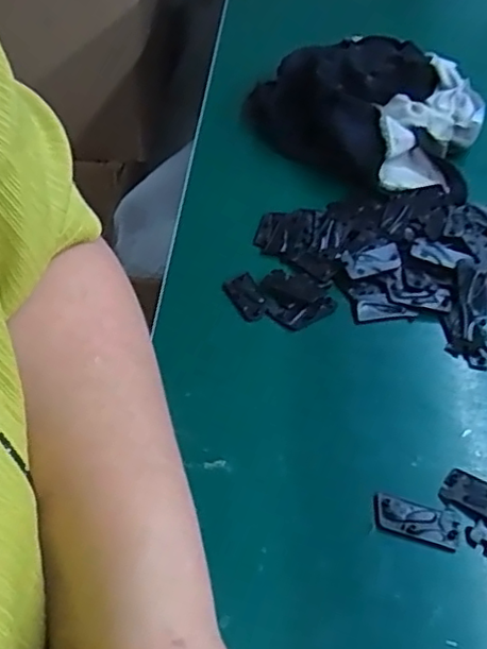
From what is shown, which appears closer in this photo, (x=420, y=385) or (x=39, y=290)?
(x=39, y=290)

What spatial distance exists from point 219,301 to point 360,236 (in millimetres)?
94

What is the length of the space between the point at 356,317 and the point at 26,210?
199 millimetres

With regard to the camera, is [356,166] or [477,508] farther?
[356,166]

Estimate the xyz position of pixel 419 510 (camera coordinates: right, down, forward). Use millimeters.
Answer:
(74, 79, 289)

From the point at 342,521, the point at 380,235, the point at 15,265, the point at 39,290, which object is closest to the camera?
the point at 15,265

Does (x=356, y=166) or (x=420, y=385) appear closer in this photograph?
(x=420, y=385)

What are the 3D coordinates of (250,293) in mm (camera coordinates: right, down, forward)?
(3, -17, 376)

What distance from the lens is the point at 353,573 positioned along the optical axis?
0.270 m

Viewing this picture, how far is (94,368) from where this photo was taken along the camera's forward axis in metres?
0.244

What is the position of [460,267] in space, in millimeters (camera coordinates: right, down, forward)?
(120, -32, 384)

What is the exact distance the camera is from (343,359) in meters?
0.344

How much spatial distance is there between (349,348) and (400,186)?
0.460 ft

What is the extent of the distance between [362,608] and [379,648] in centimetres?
1.5

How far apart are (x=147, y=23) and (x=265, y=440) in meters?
0.840

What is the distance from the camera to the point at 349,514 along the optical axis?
28.9cm

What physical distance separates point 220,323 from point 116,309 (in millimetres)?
100

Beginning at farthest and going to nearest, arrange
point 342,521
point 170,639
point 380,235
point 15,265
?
1. point 380,235
2. point 342,521
3. point 15,265
4. point 170,639

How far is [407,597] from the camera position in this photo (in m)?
0.264

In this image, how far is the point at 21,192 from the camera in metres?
0.226

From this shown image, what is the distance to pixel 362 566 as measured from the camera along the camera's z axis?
273 mm

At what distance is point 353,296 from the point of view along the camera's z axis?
1.237 feet

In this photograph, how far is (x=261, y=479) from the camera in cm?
29.7
